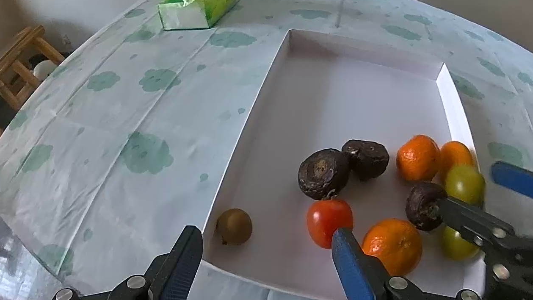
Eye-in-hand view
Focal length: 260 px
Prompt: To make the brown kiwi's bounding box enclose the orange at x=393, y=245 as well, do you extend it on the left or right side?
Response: Right.

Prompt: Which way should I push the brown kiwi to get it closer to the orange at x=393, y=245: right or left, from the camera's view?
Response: Right.

